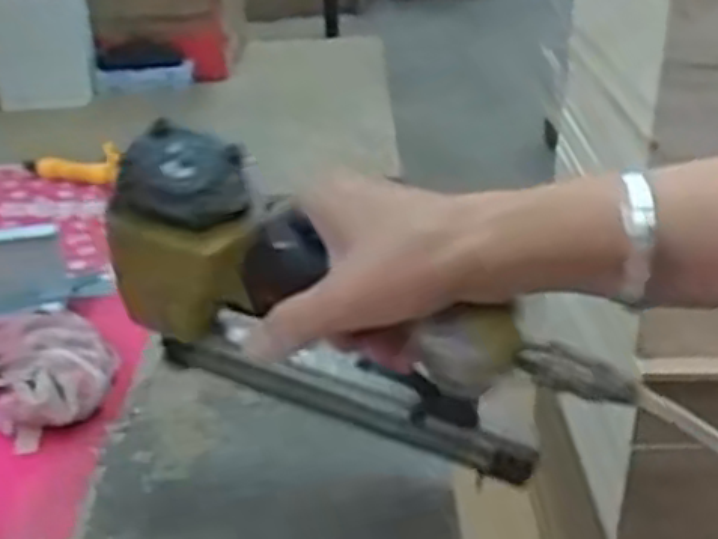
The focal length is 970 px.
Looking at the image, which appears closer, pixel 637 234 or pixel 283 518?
pixel 637 234

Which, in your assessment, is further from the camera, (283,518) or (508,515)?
(508,515)

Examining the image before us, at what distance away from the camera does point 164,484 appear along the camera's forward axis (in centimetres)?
56.9

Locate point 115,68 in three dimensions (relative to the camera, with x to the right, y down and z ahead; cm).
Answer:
(-32.7, -27.0, 131.7)

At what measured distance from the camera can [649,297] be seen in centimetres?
40.1

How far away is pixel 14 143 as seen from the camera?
122.2cm

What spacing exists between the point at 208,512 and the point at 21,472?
5.00 inches

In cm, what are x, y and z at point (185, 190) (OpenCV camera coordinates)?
(-7.5, -3.4, 42.3)

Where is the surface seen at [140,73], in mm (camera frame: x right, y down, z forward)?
(-290, -261, 1301)

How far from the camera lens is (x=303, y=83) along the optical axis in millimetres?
1375

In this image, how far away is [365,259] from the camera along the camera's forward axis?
41.7cm

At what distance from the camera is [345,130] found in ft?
3.804

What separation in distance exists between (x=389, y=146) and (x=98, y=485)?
67.3cm

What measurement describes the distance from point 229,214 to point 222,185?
13 mm

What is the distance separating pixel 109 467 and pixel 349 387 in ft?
0.549

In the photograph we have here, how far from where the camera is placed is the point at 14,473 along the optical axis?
588 millimetres

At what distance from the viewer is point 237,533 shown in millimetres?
528

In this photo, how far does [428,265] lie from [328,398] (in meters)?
0.146

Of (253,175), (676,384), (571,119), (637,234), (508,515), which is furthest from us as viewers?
(571,119)

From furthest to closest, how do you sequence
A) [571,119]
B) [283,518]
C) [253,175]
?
[571,119]
[283,518]
[253,175]

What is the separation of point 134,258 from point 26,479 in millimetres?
211

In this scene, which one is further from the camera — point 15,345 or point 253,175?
point 15,345

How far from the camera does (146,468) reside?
1.906 ft
